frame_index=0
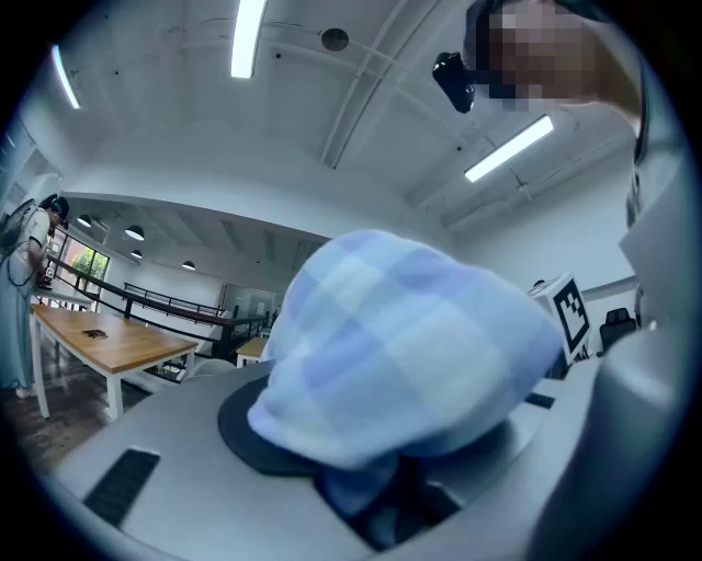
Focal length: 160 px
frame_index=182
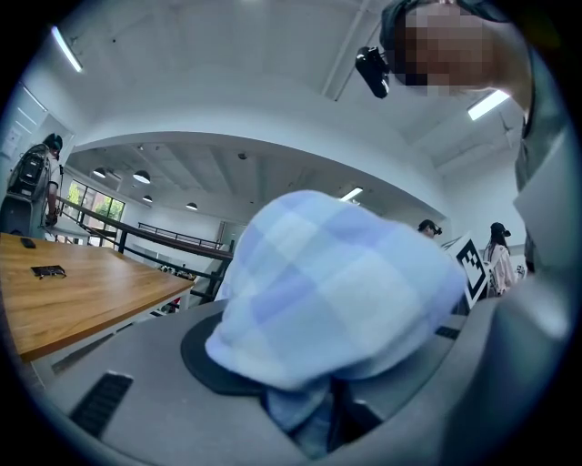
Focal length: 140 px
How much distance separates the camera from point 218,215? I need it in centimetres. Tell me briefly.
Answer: 630 cm, roughly.
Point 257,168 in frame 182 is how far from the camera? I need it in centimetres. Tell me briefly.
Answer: About 420 cm from the camera.
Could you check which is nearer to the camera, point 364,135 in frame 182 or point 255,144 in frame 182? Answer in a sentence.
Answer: Pretty sure it's point 255,144 in frame 182.
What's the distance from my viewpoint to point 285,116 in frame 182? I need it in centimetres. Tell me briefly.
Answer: Maybe 135 cm.
